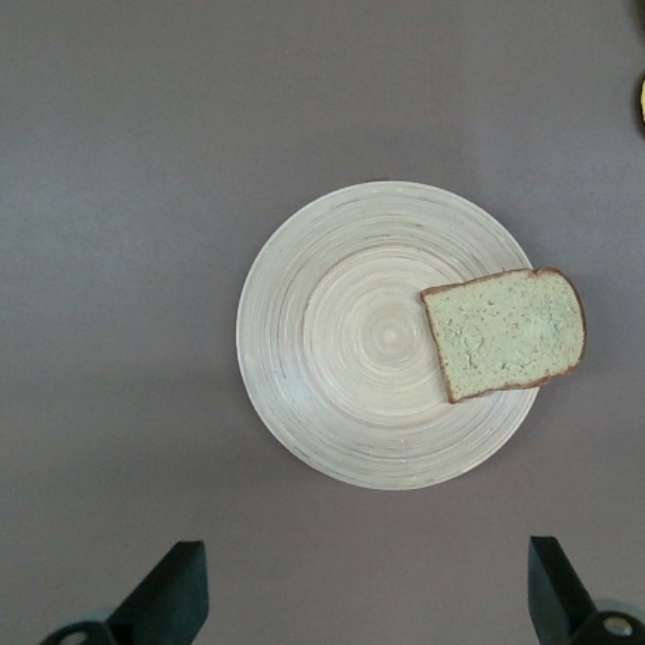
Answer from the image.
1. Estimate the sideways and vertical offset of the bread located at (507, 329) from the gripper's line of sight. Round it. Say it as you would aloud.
Right by four inches, up by two inches.
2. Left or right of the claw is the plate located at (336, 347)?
Left.
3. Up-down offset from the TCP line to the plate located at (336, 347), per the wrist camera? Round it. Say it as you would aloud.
Up by one inch.
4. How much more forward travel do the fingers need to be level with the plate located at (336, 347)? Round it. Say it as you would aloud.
Sixteen inches.
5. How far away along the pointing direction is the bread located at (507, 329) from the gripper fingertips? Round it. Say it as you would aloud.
Fourteen inches.
